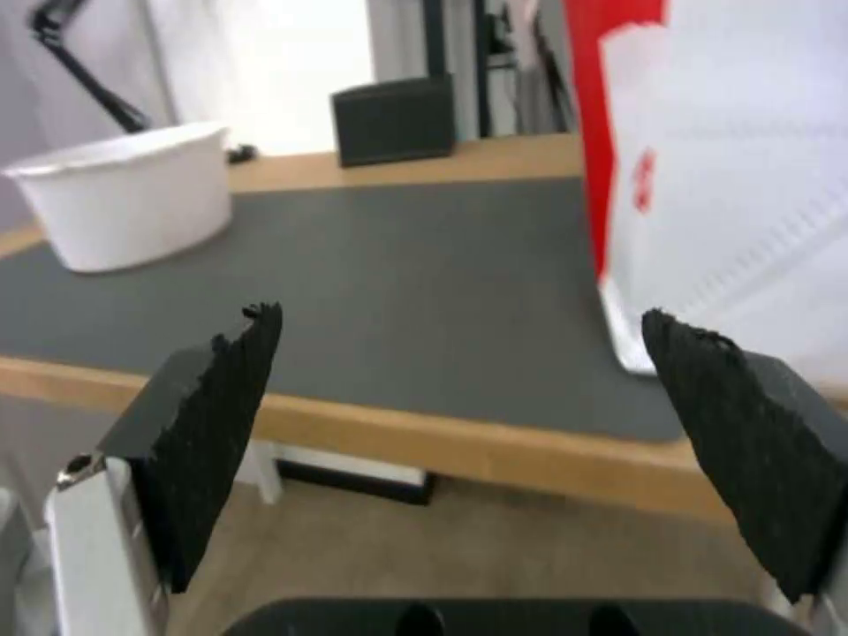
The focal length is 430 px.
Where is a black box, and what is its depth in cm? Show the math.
Pixel: (393, 120)
Edge pixels: (336, 127), (453, 114)
Size in pixels = √((453 − 336)² + (127 − 114)²) = 118 px
True size ≈ 20.4 cm
Distance from the camera = focal length × true size ÷ size in pixels = 430 × 20.4 ÷ 118 = 74.3 cm
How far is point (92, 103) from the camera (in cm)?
107.0
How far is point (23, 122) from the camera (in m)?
1.078
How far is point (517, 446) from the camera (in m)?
0.219
